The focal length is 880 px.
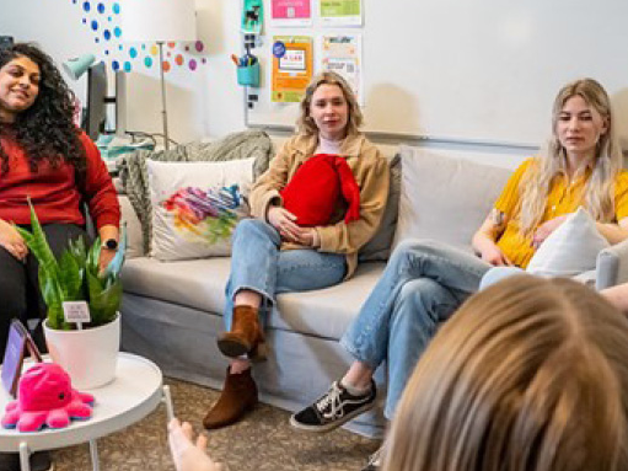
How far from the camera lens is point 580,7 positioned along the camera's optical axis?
2.98 m

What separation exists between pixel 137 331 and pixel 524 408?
117 inches

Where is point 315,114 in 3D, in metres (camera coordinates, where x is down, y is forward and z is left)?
(-0.44, 3.30, -0.01)

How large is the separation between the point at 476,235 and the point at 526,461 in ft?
7.86

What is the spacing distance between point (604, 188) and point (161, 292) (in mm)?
1617

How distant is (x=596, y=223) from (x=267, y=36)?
1.78 meters

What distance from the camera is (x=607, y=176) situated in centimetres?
279

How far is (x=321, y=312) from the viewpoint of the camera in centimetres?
287

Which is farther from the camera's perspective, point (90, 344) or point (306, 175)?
point (306, 175)

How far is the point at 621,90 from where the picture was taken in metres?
2.94

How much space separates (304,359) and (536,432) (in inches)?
93.0

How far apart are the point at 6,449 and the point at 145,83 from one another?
2.86 metres

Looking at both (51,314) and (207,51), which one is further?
(207,51)

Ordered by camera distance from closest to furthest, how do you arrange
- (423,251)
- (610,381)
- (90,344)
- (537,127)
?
(610,381) < (90,344) < (423,251) < (537,127)

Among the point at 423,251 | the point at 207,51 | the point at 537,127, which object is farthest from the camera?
the point at 207,51

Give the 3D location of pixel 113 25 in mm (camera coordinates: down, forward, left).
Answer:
(-1049, 4584, 993)

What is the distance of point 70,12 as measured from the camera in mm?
4746

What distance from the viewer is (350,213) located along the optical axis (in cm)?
317

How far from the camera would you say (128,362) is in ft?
7.40

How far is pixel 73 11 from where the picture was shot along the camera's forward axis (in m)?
4.73

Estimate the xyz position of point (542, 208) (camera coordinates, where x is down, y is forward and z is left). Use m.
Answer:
(-0.09, 2.83, -0.74)

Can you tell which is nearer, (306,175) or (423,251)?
(423,251)

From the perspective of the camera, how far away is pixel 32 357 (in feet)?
7.11
